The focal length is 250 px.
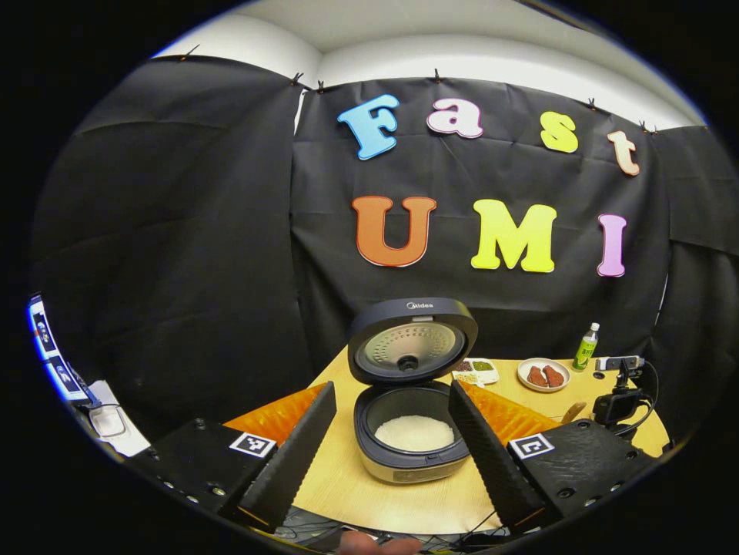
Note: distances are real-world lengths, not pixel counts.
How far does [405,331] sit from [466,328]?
0.10 metres

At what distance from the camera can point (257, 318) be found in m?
0.84

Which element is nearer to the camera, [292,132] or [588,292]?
[588,292]

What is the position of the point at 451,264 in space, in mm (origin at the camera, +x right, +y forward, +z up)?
(297, 859, 57)

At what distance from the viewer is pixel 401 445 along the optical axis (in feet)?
1.21

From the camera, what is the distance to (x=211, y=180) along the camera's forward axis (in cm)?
60.3

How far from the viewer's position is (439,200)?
2.717 ft

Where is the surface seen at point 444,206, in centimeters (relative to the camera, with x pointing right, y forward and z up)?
(26.6, 82.8, 29.6)

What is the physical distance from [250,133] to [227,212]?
340mm

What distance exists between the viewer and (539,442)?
2.03 inches

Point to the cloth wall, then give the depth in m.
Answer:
[204, 231], 0.629 m

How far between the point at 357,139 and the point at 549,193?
79.0cm

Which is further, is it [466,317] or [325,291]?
[325,291]

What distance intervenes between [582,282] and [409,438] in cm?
85.7

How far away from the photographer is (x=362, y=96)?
2.573ft

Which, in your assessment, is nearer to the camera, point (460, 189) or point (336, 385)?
point (336, 385)

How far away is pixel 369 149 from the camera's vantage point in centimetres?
84.7

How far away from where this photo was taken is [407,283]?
0.91 m
